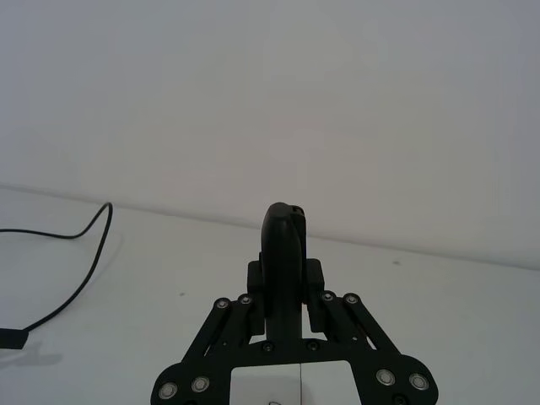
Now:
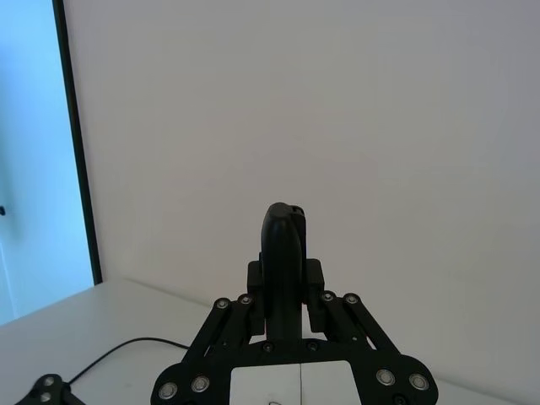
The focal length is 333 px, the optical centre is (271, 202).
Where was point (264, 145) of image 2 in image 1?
out of view
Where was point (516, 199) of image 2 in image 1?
[413, 30]
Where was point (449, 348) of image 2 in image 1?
[344, 206]
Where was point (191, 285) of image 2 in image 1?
[68, 178]
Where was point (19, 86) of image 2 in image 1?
out of view
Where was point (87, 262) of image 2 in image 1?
out of view
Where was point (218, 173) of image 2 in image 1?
[78, 24]
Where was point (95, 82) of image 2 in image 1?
out of view
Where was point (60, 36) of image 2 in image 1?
out of view
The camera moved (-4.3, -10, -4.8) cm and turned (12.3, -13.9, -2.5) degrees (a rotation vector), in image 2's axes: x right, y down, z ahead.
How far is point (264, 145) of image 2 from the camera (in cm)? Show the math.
Same point in image 1: out of view, so can't triangulate
Estimated depth ~ 56.2 cm
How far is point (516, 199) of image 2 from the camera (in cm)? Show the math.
Same point in image 1: (413, 30)
Lens distortion: small
Corrected for the turn = (413, 30) rotated by (-12.3, 13.9, 2.5) degrees = (510, 104)
Disparity in y = 104 - 199 = -95 px
Pixels from centre = 104 - 202 = -98 px
Depth = (focal length * move down - pixels from centre * move ahead) / disparity = (333 * (-10) - (-98) * (-4.8)) / (-95) = (-3330 - 470.4) / (-95) = -3800.4 / (-95) = 40.0 cm
